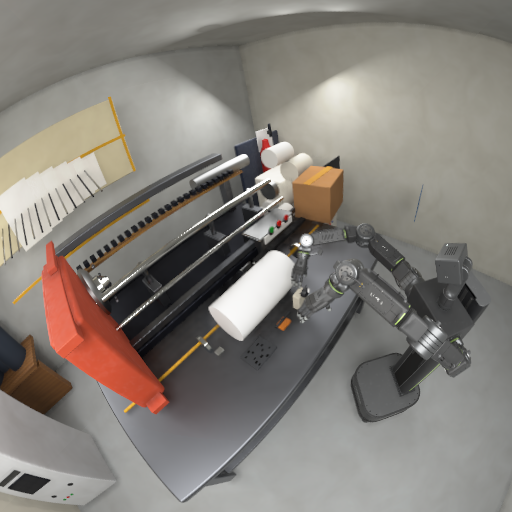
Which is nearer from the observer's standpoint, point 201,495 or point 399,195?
point 201,495

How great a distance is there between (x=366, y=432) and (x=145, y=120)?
339.1cm

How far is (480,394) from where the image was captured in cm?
107.5

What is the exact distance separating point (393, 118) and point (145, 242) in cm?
306.0

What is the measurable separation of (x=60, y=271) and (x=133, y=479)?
5.707 ft

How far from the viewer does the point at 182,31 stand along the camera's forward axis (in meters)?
1.284

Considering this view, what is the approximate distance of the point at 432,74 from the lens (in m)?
1.279

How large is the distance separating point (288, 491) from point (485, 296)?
1.628 meters

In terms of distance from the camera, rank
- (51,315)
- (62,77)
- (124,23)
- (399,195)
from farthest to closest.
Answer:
(399,195)
(62,77)
(124,23)
(51,315)

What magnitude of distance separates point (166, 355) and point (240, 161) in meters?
1.643

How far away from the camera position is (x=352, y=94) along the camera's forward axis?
77.99 inches

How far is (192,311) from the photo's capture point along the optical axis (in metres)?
1.379

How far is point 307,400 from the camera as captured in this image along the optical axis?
5.021ft

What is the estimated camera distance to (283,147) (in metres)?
1.914

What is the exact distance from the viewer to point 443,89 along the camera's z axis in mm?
1300

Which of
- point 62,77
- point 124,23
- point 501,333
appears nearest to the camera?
point 124,23

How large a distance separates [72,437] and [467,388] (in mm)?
3270

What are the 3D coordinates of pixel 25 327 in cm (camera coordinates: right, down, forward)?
(-243.0, 75.4, 154.8)

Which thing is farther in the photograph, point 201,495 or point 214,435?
point 201,495

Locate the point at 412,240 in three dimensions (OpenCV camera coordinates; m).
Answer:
(1.987, -0.197, 2.535)

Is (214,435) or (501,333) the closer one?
(214,435)

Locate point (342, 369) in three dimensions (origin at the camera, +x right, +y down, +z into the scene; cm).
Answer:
(69.9, 91.7, 166.5)

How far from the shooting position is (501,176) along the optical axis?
1.315m
